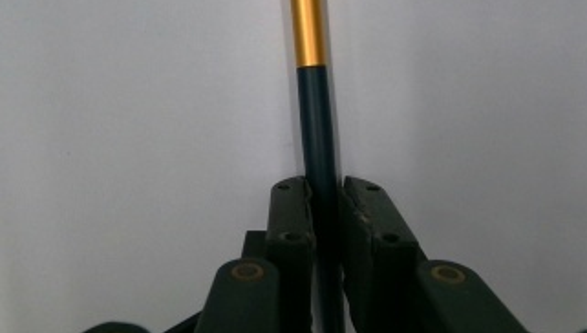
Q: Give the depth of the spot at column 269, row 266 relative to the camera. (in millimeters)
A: I'd estimate 64 millimeters.
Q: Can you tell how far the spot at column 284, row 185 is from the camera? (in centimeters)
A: 9 centimeters from the camera.
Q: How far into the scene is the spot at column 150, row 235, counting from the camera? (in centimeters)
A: That's 11 centimeters.
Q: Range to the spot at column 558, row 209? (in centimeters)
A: 11 centimeters or so.
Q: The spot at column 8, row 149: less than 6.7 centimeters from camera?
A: No
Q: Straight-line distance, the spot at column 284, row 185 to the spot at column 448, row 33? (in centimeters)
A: About 6 centimeters.
